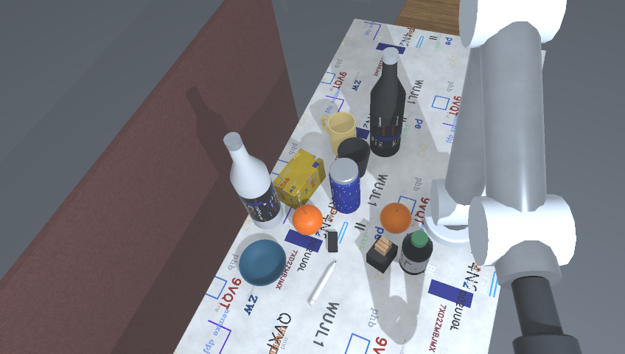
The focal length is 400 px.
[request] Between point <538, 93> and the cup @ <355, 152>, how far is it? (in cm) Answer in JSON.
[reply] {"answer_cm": 50.7}
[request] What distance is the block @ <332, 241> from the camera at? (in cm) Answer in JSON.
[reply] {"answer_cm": 88.3}
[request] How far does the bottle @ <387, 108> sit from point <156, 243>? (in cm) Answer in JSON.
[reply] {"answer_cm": 77.5}
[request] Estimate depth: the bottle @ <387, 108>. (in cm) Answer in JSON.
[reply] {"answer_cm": 84.3}
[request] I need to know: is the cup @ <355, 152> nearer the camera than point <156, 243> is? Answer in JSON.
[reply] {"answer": true}
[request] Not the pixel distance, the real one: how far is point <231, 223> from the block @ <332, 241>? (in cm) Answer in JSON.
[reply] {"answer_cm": 78.6}
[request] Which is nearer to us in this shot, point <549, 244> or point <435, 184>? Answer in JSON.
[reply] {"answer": "point <549, 244>"}
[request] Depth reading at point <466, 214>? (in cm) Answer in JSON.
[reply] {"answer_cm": 76.6}
